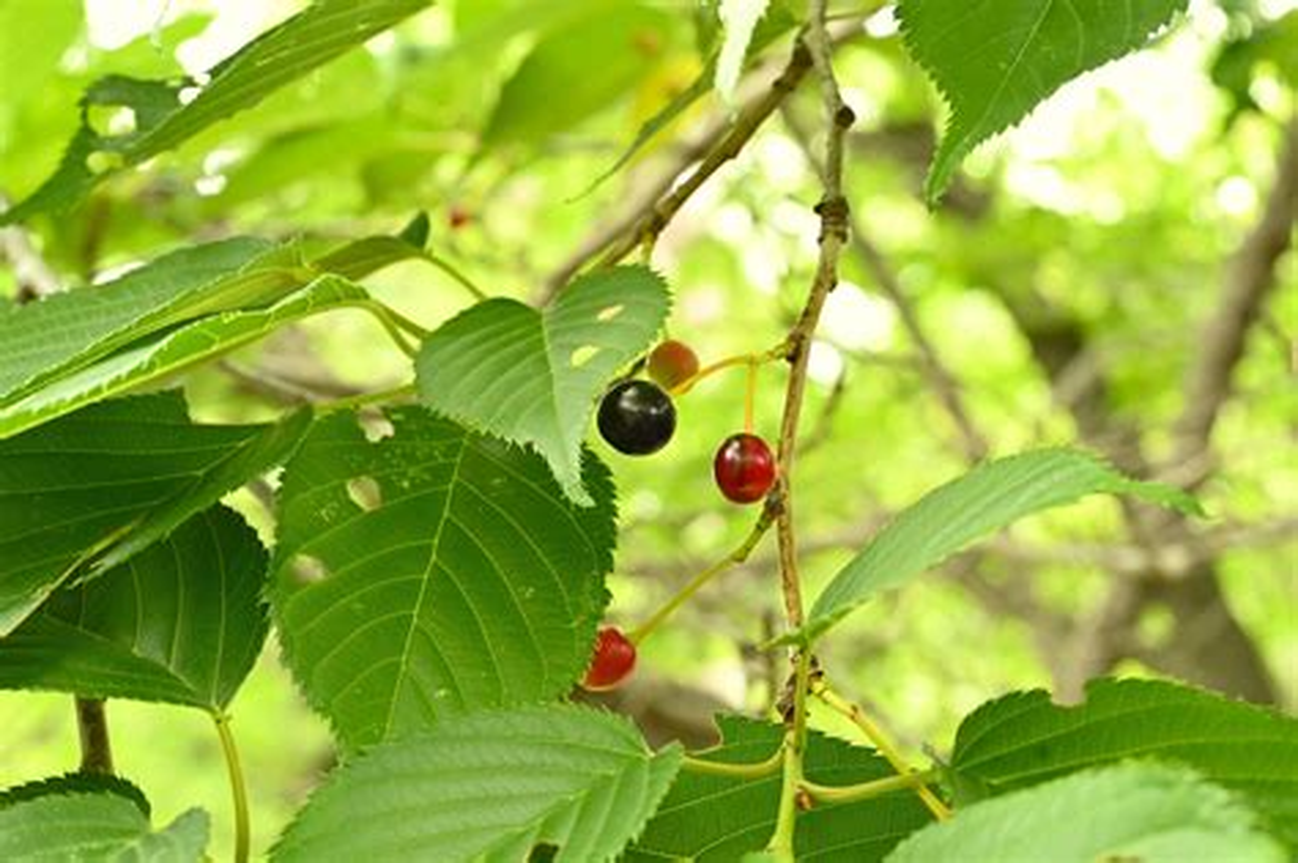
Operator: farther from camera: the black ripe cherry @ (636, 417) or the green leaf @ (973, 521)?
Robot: black ripe cherry
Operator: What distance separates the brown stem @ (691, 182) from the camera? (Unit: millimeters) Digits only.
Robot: 464
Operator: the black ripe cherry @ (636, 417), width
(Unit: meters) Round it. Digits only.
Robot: 0.01
